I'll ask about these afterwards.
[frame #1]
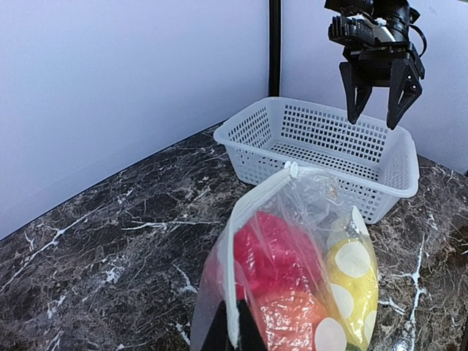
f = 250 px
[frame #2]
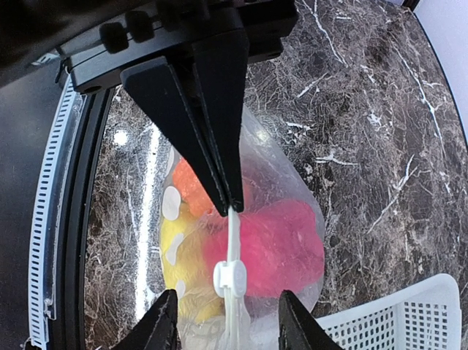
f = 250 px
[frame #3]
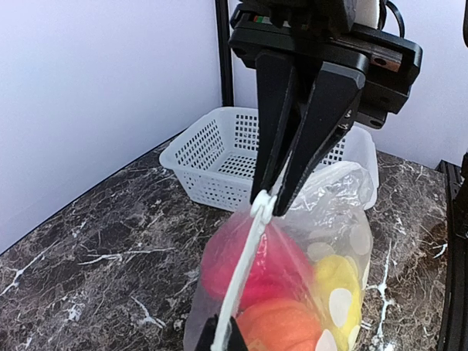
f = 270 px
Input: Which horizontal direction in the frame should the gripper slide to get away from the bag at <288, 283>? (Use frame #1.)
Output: left
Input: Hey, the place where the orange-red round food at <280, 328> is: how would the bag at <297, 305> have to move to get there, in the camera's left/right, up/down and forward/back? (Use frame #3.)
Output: left: 1.3 cm, down: 0.8 cm, back: 1.3 cm
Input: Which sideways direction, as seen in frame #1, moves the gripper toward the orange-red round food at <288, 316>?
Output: right
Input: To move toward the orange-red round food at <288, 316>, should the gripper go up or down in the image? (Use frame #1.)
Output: down
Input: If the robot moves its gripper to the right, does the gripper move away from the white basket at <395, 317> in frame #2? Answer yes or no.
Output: no
